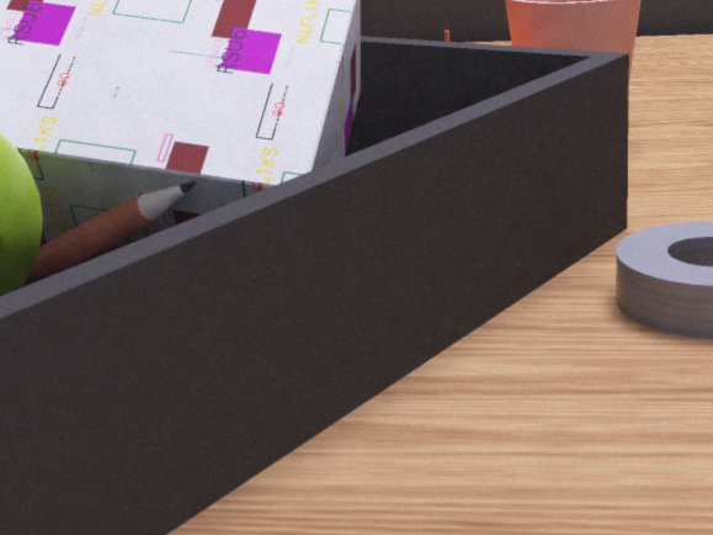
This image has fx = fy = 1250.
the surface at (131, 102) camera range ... 16.3 inches
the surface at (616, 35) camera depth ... 24.2 inches
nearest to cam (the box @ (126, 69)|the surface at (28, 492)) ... the surface at (28, 492)
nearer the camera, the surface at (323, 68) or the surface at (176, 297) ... the surface at (176, 297)
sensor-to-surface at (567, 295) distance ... 18.4 inches
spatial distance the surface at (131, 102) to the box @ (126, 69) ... 0.6 inches
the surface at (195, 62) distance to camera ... 16.7 inches
